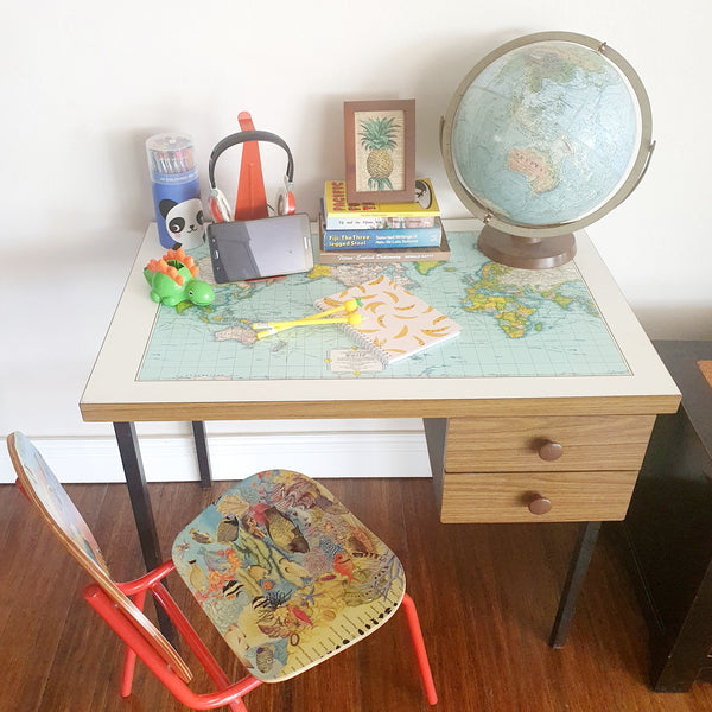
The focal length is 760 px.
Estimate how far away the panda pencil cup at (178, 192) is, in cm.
143.7
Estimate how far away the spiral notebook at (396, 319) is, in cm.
127.9
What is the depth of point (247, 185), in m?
1.396
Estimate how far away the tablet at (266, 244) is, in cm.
138.3
